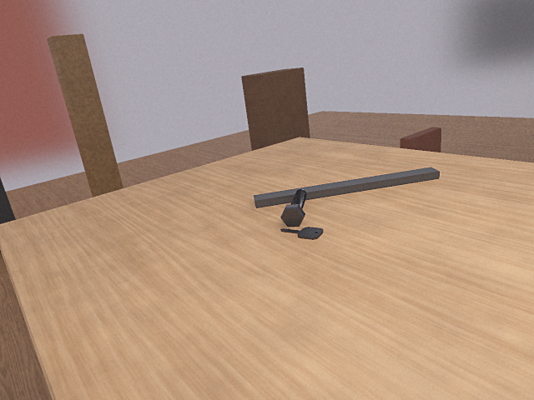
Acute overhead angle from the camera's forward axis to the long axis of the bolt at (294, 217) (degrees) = 15
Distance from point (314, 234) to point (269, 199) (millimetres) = 123
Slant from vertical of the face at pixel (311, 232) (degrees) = 89
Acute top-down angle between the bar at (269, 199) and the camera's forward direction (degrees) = 86
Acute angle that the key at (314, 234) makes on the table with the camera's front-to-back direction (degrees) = 58
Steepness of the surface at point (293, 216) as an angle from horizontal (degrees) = 90
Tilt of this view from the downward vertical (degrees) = 70
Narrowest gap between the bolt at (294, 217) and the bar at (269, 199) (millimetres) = 5
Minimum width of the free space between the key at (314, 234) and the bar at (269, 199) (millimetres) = 86
